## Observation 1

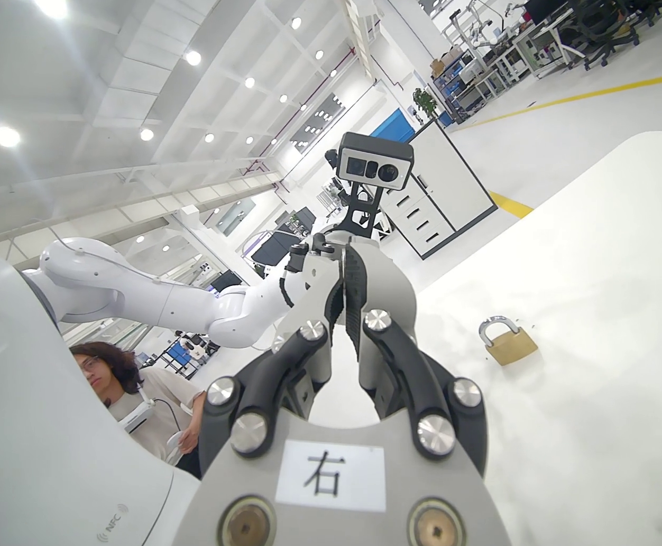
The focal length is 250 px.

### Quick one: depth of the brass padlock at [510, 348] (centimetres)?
27 cm

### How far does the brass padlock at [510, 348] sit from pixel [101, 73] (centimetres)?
424 cm

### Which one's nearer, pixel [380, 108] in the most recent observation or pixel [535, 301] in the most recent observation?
pixel [535, 301] in the most recent observation

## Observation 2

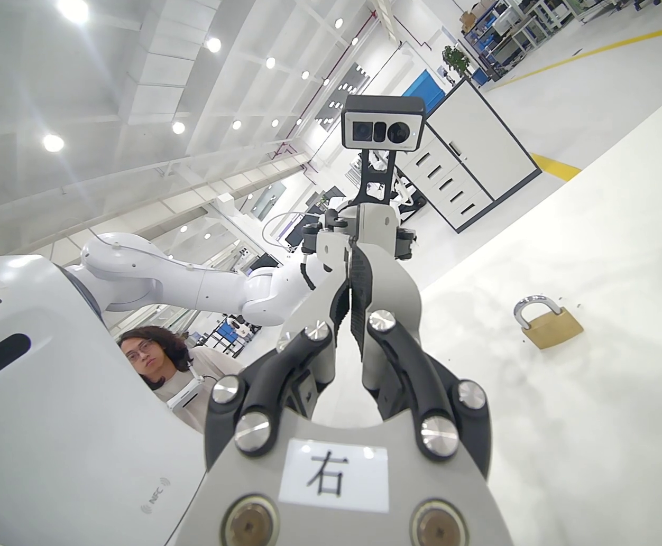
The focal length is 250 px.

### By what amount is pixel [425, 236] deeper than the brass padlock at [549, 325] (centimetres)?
220 cm

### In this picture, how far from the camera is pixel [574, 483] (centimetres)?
16 cm

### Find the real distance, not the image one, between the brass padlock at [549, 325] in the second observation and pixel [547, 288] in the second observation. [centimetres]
8 cm

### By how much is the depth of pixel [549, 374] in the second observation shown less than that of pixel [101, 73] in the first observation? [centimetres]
227 cm

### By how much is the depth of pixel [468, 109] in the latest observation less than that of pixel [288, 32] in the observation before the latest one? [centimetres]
244 cm

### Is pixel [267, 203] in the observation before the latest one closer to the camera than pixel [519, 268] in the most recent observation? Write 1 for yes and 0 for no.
0

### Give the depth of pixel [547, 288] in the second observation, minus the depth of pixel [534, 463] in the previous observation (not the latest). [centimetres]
9 cm

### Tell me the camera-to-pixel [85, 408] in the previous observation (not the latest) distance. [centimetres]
31 cm

